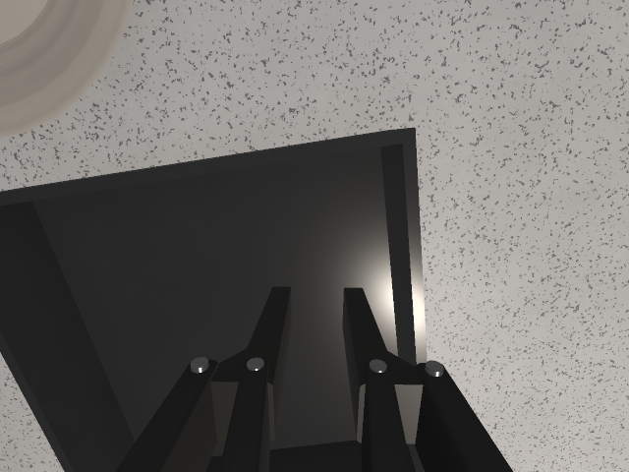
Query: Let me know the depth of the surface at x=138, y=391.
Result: About 27 cm.
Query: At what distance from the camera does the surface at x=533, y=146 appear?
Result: About 21 cm.
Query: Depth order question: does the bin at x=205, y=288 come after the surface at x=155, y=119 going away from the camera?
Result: Yes.
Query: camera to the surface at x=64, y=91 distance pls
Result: About 18 cm.
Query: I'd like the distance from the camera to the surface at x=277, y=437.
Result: About 29 cm.
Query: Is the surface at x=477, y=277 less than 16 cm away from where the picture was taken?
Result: No.
